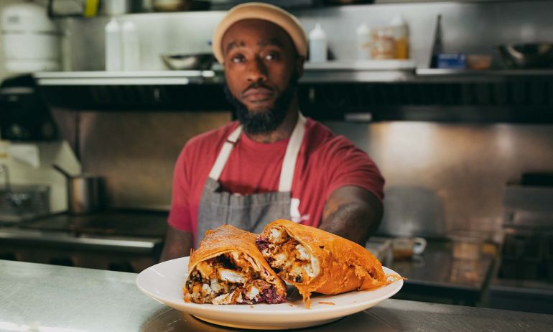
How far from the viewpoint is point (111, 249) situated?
3.42 metres

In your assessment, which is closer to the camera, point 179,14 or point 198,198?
point 198,198

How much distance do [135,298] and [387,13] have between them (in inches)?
114

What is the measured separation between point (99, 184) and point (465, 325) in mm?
3620

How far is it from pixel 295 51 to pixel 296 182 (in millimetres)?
562

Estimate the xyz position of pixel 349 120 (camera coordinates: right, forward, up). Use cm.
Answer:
(44, 375, 28)

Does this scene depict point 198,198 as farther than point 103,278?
Yes

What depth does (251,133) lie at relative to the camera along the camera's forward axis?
246 cm

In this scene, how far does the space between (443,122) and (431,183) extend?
14.8 inches

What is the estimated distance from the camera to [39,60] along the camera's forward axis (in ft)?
13.9

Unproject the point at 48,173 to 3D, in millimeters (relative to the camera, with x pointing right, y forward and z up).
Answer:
(-1681, 4535, -56)

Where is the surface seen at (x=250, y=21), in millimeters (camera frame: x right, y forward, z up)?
(-101, 2377, 559)

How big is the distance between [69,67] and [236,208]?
2.66 meters

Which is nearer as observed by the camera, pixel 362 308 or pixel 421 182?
pixel 362 308

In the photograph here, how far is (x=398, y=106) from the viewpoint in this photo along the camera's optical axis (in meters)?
3.70

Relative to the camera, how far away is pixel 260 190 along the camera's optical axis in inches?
93.1

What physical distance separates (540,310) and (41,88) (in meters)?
3.20

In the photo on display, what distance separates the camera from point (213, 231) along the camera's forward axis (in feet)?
3.80

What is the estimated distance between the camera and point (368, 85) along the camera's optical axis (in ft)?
11.7

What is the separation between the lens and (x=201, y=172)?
2463 millimetres

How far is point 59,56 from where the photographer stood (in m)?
4.41

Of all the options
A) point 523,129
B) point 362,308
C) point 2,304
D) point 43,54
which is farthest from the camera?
point 43,54

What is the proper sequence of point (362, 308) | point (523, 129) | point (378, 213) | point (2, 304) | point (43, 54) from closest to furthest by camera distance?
point (362, 308) → point (2, 304) → point (378, 213) → point (523, 129) → point (43, 54)
